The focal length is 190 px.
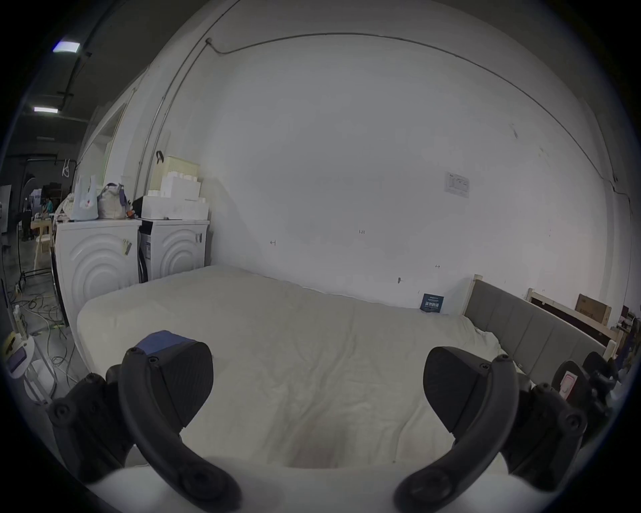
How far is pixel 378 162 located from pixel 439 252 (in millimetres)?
777

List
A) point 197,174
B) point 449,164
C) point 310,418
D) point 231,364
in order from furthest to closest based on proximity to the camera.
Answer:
1. point 197,174
2. point 449,164
3. point 231,364
4. point 310,418

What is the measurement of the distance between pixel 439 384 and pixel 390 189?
1338 mm

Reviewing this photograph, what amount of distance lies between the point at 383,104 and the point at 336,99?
37.8 cm

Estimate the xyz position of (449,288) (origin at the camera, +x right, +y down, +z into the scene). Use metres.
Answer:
(0.965, 0.233, 1.204)

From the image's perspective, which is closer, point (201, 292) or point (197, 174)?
point (201, 292)

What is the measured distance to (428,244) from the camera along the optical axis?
1205 mm

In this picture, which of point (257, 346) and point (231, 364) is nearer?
point (231, 364)

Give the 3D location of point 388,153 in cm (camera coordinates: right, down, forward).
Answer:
(48.9, -74.9, 117.8)

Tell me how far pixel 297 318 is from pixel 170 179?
1236 millimetres

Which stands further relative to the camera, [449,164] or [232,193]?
[232,193]

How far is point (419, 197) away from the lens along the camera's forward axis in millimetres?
1179

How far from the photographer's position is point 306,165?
51.23 inches

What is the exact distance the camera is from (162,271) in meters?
0.99

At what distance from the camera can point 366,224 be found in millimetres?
1275

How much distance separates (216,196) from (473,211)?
2.13 meters

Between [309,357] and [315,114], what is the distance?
1.62m

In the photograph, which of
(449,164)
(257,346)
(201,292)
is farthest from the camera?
(449,164)

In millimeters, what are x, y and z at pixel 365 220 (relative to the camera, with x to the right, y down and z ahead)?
(308, -256, 1273)

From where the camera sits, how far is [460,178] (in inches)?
42.95

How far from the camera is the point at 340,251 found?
132.9cm

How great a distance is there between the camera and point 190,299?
2.467 feet

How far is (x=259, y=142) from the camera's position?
1346 millimetres
